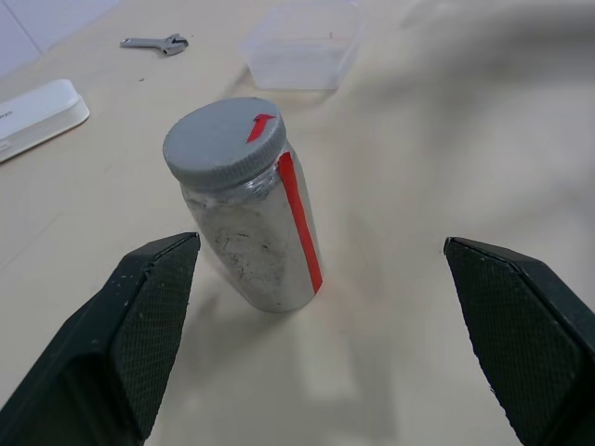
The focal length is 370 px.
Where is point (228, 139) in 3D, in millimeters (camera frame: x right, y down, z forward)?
(-25, -30, 130)

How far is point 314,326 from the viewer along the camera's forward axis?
0.19 metres

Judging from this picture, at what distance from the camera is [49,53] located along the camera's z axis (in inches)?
23.17

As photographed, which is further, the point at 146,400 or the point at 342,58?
the point at 342,58

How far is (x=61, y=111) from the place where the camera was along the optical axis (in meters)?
0.38

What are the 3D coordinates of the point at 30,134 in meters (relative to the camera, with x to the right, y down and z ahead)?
(-0.272, -0.092, 0.368)

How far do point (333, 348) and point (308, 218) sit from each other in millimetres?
67

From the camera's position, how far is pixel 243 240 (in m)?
0.15

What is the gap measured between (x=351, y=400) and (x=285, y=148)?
11.5cm

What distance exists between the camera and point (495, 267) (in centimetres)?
7.9

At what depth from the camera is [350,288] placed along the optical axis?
0.653 ft

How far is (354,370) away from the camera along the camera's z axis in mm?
171

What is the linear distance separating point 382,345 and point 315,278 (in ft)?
0.15

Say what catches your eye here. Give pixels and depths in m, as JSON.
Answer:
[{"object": "lid", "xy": [223, 142], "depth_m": 0.130}, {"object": "jar", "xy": [261, 242], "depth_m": 0.149}]

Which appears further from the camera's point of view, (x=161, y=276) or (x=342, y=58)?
(x=342, y=58)

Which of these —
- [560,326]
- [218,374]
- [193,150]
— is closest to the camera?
[560,326]

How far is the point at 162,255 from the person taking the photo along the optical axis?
0.08 meters

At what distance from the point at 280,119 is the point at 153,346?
9.1 centimetres
